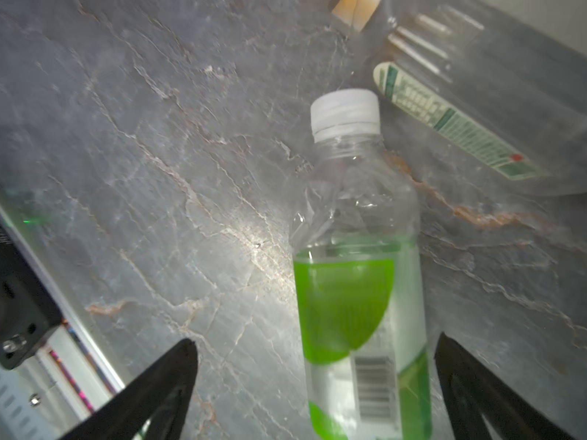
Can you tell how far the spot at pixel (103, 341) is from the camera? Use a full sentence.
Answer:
Seen from the camera, the spot at pixel (103, 341) lies at a depth of 21.4 cm.
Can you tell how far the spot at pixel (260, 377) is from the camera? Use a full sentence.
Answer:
Seen from the camera, the spot at pixel (260, 377) lies at a depth of 17.7 cm.
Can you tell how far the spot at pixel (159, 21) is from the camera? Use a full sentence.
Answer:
Seen from the camera, the spot at pixel (159, 21) lies at a depth of 17.1 cm.
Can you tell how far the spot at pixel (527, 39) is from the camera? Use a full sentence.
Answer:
Seen from the camera, the spot at pixel (527, 39) lies at a depth of 11.2 cm.
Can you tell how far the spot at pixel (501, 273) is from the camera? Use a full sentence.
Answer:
Seen from the camera, the spot at pixel (501, 273) lies at a depth of 12.7 cm.
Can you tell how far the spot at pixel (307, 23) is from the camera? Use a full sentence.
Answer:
Seen from the camera, the spot at pixel (307, 23) lies at a depth of 14.3 cm.
